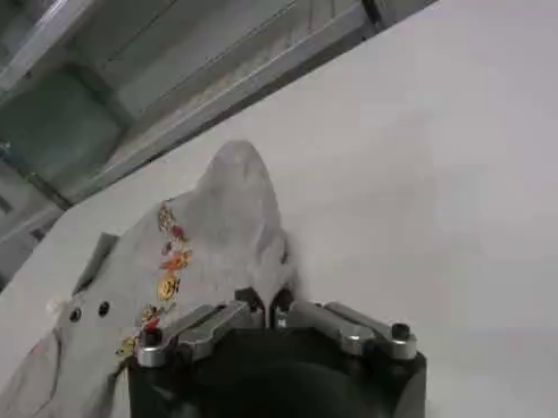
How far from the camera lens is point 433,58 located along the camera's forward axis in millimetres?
341

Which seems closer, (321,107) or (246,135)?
(321,107)

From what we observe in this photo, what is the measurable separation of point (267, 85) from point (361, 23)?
272 mm

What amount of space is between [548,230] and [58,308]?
484mm

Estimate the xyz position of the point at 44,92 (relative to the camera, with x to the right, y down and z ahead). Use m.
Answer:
(-0.742, -0.369, 1.146)

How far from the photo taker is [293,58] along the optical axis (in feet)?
2.773

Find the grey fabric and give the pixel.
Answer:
(218, 234)

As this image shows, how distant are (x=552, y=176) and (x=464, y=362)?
108 millimetres

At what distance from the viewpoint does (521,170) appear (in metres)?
0.211

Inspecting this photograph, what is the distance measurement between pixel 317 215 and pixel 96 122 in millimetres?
1240

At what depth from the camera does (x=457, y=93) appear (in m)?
0.289

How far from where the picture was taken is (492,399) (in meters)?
0.147

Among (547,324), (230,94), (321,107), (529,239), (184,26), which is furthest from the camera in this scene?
(184,26)

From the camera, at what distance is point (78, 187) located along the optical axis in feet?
3.681

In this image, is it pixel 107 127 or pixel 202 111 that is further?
pixel 107 127

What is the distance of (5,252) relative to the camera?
83.41 inches

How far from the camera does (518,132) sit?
23.0 centimetres

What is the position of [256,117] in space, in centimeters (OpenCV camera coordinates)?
(-3.1, -12.0, 49.8)
